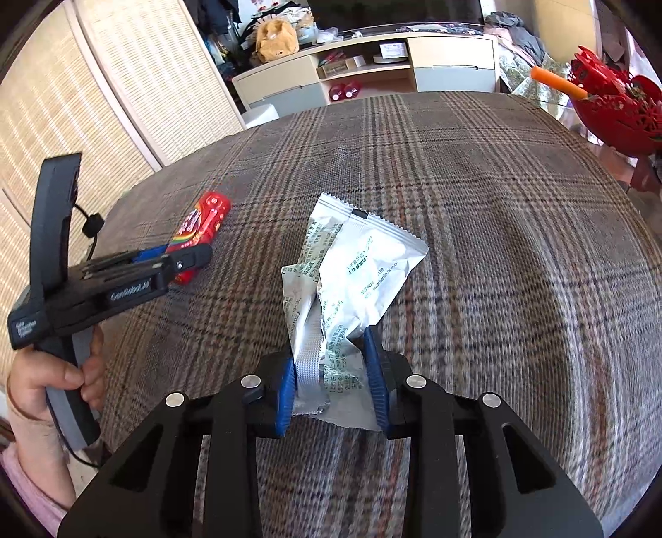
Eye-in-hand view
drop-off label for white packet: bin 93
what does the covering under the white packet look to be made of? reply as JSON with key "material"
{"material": "fabric"}
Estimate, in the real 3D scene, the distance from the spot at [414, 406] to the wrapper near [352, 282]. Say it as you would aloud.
Six centimetres.
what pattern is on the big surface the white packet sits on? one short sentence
It has a brown and grey plaid pattern.
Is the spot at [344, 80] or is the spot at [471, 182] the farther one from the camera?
The spot at [344, 80].
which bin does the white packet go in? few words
Bin 93
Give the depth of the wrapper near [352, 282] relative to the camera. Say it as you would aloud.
Eleven centimetres.
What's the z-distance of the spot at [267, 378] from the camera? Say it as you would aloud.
Eight centimetres.
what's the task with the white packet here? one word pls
Grasping
